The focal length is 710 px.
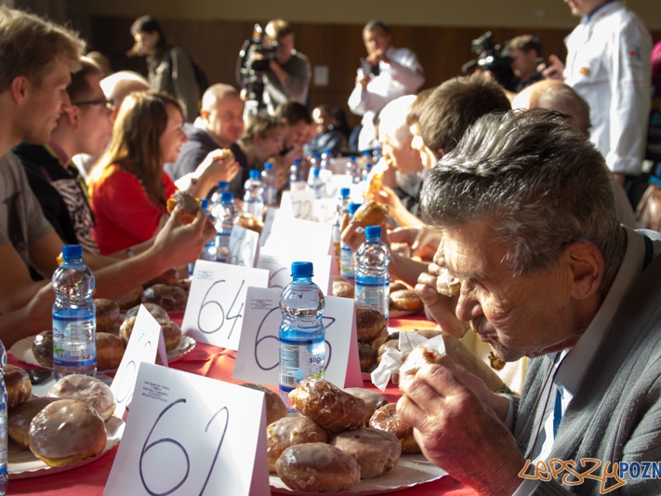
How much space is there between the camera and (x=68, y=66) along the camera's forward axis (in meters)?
2.51

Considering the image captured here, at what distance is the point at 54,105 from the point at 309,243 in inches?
41.0

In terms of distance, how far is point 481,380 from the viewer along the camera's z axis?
56.0 inches

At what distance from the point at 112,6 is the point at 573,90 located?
11.2m

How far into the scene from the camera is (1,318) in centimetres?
206

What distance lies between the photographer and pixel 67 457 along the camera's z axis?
118 centimetres

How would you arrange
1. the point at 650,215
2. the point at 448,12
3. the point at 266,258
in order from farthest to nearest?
the point at 448,12 > the point at 650,215 > the point at 266,258

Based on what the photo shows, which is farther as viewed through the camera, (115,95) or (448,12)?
(448,12)

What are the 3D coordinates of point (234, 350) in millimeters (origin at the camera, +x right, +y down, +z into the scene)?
(-252, 269, 1880)

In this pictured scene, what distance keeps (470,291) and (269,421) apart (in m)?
0.42

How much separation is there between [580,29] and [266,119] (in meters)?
2.60

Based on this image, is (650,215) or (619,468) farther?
(650,215)

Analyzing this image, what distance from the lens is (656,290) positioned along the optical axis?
1080 millimetres

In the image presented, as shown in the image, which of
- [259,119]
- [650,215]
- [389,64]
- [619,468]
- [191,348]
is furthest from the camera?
[389,64]

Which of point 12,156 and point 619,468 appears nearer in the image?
point 619,468

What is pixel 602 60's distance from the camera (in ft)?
13.3

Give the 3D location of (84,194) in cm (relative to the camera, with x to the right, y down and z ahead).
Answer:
(-113, -25, 329)

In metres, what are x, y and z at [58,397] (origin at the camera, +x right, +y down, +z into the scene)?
(-0.51, 0.28, 1.35)

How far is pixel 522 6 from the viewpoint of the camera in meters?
12.0

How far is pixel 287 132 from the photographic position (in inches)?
255

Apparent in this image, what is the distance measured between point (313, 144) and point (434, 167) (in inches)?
317

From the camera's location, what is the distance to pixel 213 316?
6.48 feet

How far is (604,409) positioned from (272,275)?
129 centimetres
